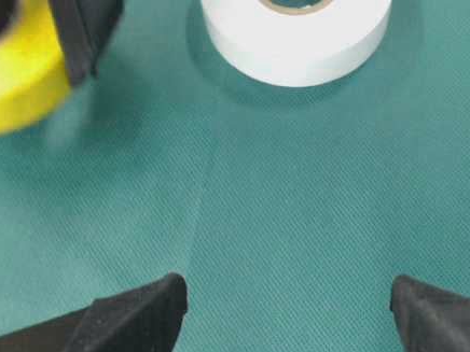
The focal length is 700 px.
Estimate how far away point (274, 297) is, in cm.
25.1
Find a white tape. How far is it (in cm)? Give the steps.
Location: (294, 38)
Edges: (213, 43), (378, 43)
Size in pixels = 378 - 213 = 165 px
Physical size ≈ 6.5 cm
Distance = focal length · physical size / size in pixels = 700 · 6.5 / 165 = 27.6 cm
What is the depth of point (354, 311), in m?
0.25
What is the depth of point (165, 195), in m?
0.26
